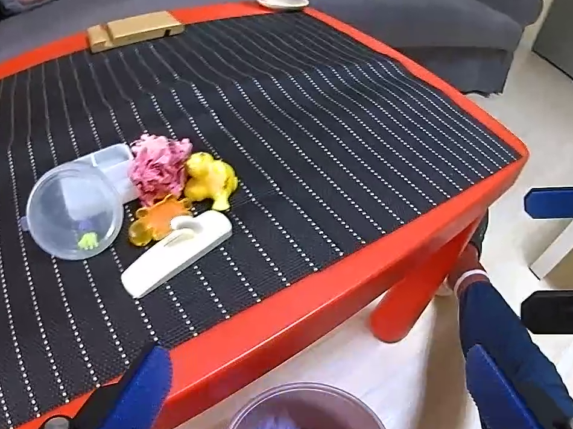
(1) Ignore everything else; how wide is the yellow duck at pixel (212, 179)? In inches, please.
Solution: Approx. 1.3 in
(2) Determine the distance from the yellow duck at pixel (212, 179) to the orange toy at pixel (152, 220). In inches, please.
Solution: Approx. 1.8 in
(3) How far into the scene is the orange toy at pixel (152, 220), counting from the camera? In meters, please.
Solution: Approx. 0.211 m
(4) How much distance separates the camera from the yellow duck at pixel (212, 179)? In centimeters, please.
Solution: Approx. 22.8 cm
